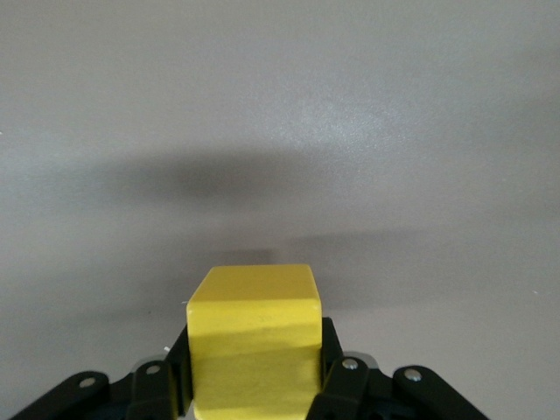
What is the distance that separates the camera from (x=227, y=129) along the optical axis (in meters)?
0.209

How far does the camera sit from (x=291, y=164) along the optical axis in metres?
0.213

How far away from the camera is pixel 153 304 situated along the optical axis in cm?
22.6

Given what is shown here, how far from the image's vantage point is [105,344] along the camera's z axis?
9.06 inches

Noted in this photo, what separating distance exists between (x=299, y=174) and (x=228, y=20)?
0.329 ft

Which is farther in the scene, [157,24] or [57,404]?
[157,24]

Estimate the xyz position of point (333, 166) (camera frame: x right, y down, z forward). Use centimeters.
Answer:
(3.2, -2.8, 21.3)

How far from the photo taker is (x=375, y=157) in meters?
0.213

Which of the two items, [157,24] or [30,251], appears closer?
[157,24]

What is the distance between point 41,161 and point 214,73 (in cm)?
12.2

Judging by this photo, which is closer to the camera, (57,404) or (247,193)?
(57,404)

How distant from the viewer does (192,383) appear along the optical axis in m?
0.131

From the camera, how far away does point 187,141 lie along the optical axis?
209 millimetres

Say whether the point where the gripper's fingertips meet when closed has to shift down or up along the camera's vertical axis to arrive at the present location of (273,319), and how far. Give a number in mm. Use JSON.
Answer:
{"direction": "up", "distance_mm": 20}

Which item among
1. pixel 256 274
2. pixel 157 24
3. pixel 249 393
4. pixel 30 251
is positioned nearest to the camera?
pixel 249 393

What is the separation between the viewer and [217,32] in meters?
0.200

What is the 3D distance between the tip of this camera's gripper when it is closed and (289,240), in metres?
0.072

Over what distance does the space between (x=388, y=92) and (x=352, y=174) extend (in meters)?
0.054

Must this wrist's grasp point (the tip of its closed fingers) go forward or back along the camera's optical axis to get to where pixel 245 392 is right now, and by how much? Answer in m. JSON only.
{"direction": "back", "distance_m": 0.035}

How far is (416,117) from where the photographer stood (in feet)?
0.685

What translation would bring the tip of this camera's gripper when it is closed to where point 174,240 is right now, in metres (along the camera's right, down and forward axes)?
(-0.059, -0.041, 0.056)

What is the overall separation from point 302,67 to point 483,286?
18.7 centimetres

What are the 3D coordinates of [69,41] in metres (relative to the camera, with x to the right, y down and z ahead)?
(-0.126, -0.101, 0.199)

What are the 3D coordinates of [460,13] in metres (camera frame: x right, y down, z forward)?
(0.106, -0.118, 0.199)

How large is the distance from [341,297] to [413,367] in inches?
4.68

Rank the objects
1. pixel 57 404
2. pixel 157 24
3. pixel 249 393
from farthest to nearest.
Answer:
1. pixel 157 24
2. pixel 249 393
3. pixel 57 404

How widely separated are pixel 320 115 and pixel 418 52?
70mm
